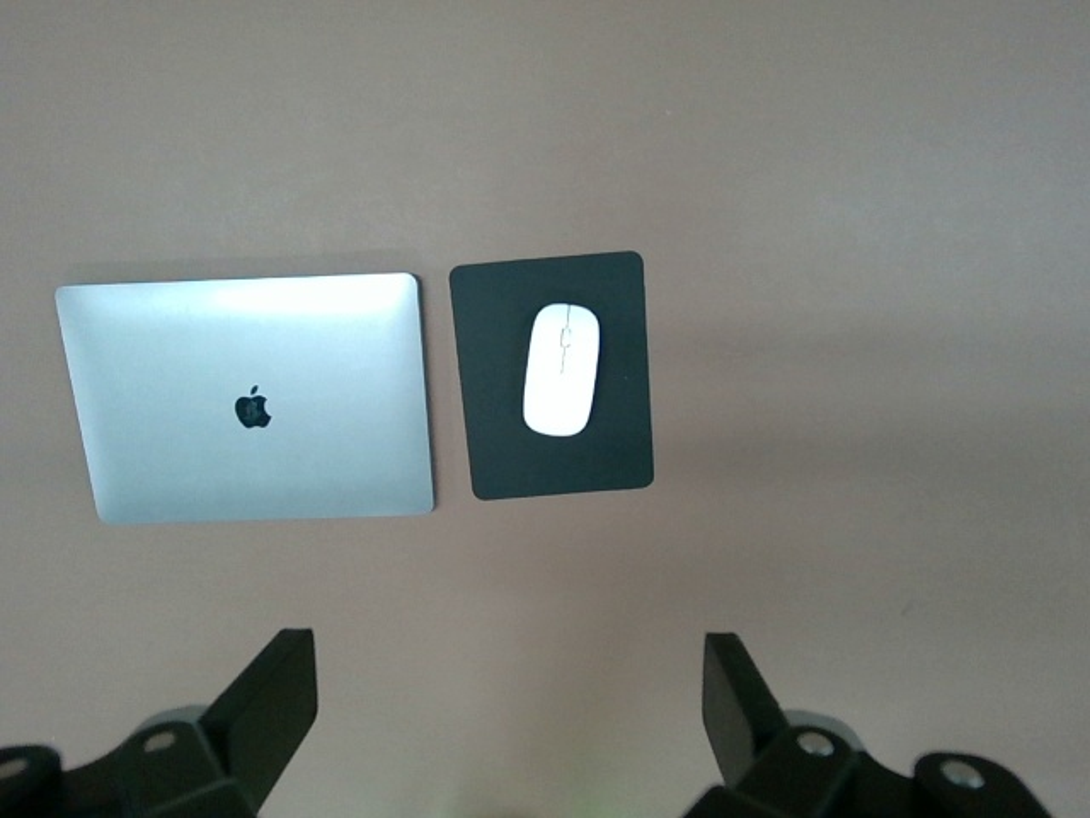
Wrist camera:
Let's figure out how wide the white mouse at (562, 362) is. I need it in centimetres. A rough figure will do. 6 cm.
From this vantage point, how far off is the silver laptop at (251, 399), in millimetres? 570 mm.
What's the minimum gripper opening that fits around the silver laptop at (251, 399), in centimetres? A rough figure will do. 21 cm.
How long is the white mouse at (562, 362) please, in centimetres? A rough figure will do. 11 cm.
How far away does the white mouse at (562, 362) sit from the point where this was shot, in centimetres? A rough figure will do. 55 cm.
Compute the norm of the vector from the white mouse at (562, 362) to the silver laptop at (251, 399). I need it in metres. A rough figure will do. 0.27 m.
